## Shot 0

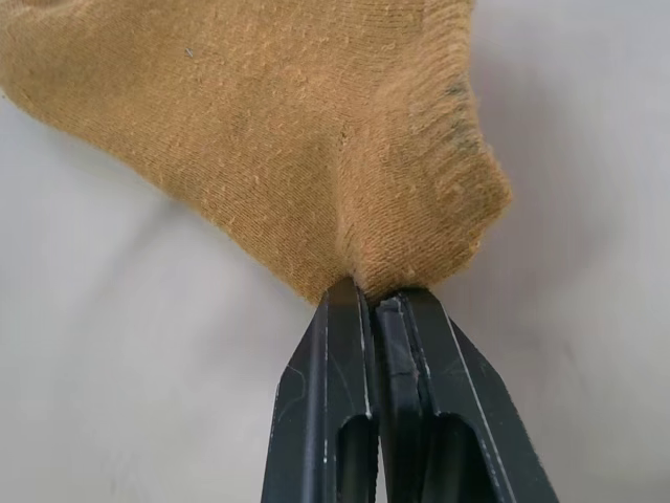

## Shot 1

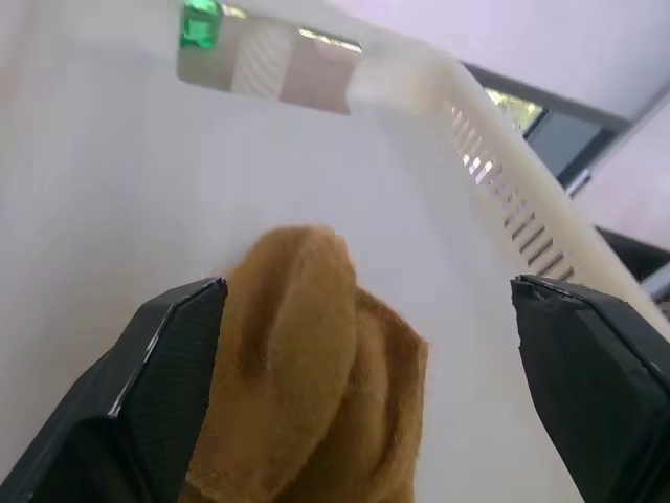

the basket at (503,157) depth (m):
0.248
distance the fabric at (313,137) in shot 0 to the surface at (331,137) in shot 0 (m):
0.005
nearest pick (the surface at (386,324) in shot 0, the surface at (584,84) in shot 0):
surface at (386,324) in shot 0
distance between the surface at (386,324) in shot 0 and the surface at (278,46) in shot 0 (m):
0.074
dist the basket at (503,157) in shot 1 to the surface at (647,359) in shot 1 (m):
0.208
